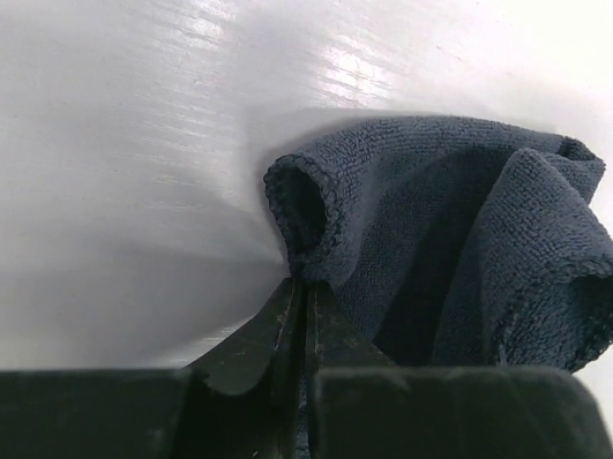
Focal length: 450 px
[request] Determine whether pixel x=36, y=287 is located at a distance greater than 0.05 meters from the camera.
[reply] yep
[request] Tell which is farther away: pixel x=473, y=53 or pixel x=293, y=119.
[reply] pixel x=473, y=53
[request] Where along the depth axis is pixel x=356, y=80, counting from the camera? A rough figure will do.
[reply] 0.13 meters
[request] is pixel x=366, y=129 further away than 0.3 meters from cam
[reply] nope
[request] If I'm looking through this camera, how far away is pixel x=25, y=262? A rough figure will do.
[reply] 0.11 meters
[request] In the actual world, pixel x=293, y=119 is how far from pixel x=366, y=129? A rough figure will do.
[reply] 0.02 meters
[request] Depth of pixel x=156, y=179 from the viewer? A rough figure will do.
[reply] 0.11 meters
